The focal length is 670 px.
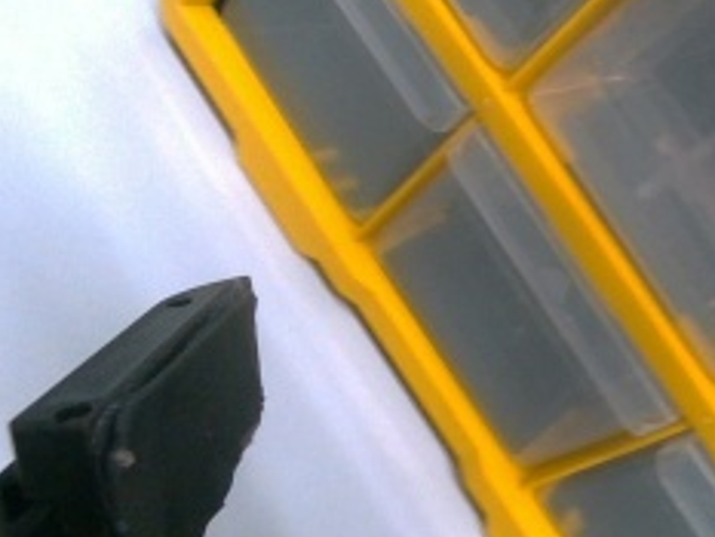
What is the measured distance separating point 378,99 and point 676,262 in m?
0.122

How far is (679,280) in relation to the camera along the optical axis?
0.190m

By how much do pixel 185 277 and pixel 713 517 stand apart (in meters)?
0.202

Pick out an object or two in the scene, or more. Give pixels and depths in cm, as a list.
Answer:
- bottom-row drawer (520,320): 23.8 cm

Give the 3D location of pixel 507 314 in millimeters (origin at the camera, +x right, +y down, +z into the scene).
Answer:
(55, 17, 241)

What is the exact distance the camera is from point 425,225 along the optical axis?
255mm

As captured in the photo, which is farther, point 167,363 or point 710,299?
point 710,299

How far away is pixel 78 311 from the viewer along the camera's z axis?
23.6 cm

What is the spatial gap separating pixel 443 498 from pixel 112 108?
0.204 meters

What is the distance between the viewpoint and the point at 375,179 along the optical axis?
26.4cm

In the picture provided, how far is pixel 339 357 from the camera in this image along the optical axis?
10.93 inches

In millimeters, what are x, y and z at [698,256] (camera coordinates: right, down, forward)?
(100, -4, 184)

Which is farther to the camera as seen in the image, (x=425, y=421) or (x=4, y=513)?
(x=425, y=421)

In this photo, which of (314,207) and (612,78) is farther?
(314,207)

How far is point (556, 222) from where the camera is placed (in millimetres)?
208

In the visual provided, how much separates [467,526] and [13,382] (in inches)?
6.72

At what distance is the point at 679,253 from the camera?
0.188 meters

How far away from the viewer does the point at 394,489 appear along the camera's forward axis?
26.0 cm
